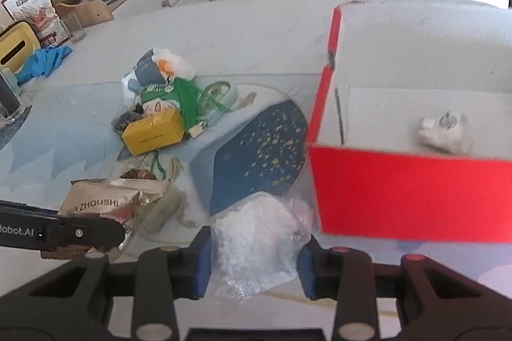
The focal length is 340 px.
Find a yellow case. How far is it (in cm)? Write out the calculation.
Pixel: (155, 132)
Opposite edges: (148, 117), (159, 149)
Size in the image = √((159 − 148)² + (149 − 117)²) = 34 px
Real size ≈ 4.2 cm
Distance = focal length × real size / size in the image = 340 × 4.2 / 34 = 42.0 cm
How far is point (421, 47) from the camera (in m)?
0.338
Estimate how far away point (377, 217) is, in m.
0.243
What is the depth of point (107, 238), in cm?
19.1
